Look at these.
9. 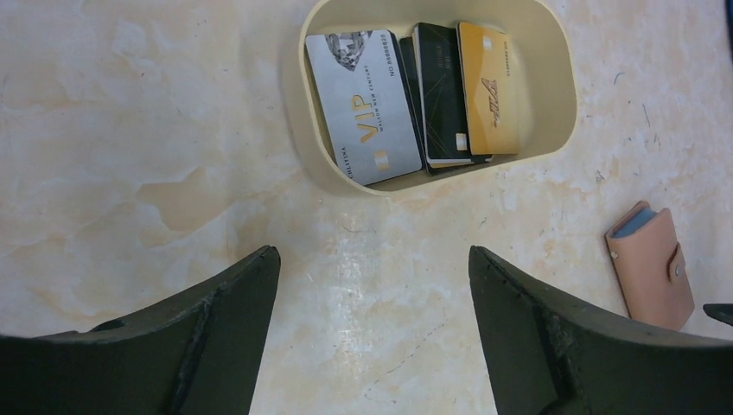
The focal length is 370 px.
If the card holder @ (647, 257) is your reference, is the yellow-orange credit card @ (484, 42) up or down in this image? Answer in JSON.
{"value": "up"}
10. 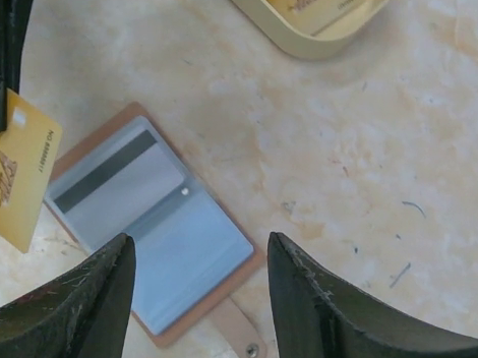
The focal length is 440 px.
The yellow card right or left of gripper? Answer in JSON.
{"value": "left"}
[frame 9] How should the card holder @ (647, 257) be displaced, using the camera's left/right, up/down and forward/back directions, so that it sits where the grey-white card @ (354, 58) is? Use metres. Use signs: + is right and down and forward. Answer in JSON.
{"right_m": -0.247, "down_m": -0.128, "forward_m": -0.106}
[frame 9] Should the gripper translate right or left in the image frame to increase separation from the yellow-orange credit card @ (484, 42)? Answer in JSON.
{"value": "left"}
